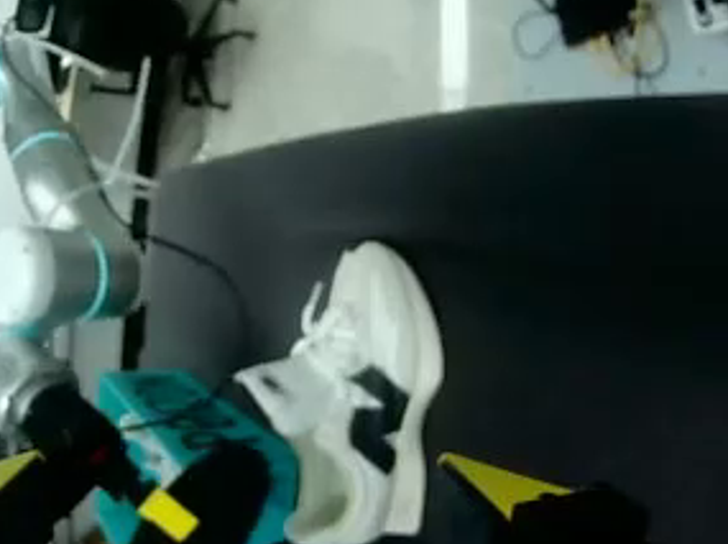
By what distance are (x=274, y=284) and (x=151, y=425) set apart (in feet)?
0.808

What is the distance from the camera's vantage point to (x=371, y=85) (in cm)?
172.6

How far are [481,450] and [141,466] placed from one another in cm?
71.0

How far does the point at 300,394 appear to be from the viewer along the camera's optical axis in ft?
1.418

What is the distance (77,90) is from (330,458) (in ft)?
8.338

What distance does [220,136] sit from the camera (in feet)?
8.362

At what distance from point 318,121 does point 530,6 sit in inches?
38.60

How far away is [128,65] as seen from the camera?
2.154 meters

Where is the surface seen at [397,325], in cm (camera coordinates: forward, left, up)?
(47.3, -3.0, -4.7)

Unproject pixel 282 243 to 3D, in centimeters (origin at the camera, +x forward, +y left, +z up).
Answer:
(69.5, 10.6, 3.6)

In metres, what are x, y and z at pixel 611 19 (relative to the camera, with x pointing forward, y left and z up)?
(0.954, -0.542, 0.507)

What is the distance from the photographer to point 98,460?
0.382 m

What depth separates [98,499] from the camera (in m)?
0.871

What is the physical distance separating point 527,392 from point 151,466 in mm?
611

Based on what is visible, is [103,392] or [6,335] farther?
[103,392]

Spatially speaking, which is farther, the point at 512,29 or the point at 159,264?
the point at 512,29

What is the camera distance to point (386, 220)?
0.550 metres

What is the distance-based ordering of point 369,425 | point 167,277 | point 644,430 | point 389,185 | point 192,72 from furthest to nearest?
1. point 192,72
2. point 167,277
3. point 389,185
4. point 369,425
5. point 644,430

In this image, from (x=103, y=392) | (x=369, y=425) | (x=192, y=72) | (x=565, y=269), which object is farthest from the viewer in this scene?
(x=192, y=72)

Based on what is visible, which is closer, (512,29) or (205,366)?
(205,366)

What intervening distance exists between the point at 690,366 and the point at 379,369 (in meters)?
0.263

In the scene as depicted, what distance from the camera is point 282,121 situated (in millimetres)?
2144

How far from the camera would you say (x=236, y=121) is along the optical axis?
95.72 inches
